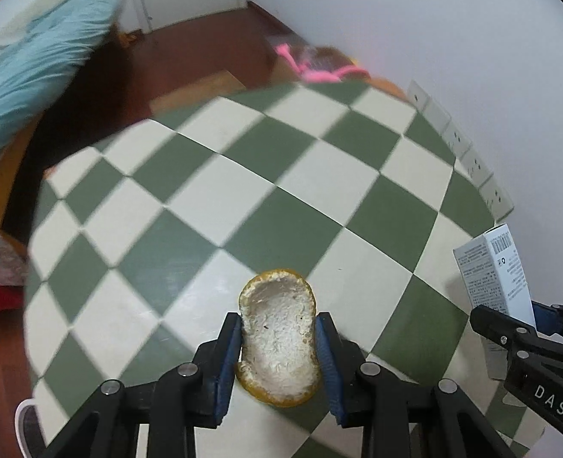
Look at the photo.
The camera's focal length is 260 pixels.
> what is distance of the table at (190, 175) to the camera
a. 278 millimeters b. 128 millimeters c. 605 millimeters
a
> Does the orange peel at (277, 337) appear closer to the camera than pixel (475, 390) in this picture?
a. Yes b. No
a
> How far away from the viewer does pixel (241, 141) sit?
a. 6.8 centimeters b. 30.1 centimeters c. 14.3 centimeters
b
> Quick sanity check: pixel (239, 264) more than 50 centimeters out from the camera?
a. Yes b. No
b
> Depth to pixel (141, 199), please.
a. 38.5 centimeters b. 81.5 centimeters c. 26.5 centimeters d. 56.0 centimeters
c
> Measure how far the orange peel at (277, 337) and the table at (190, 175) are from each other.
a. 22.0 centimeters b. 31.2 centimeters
a
